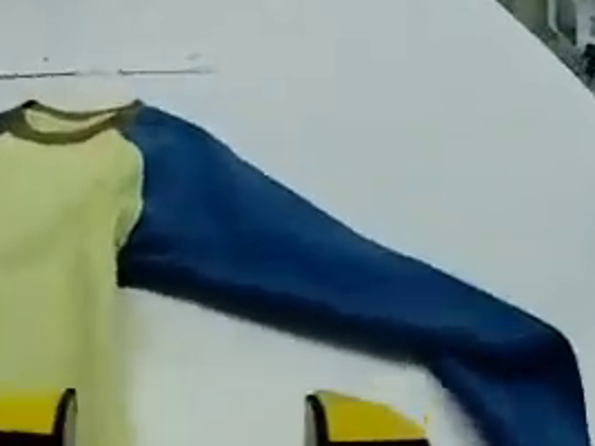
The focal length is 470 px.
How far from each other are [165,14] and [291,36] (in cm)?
22.4

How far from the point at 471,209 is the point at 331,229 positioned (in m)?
0.109

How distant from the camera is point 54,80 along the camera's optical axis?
18.54 inches

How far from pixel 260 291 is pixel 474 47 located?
0.485 meters

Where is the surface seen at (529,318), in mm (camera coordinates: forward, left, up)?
(226, -126, -52)

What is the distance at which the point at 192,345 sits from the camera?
231mm

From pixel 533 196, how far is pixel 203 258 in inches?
9.98

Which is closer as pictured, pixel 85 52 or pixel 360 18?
pixel 85 52

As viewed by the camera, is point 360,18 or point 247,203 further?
point 360,18

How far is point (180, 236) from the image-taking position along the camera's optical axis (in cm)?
27.8

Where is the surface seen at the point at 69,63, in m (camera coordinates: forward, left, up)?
(0.509, 0.279, 0.200)

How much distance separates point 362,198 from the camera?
0.327m

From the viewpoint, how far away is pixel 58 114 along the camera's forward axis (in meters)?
0.397

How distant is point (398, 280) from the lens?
0.832 ft

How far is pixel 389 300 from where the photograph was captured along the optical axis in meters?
0.242

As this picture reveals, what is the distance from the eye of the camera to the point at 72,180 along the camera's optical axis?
1.032 feet

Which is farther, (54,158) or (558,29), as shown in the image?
(558,29)

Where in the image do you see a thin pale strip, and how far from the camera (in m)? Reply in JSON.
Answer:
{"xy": [103, 69], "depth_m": 0.490}
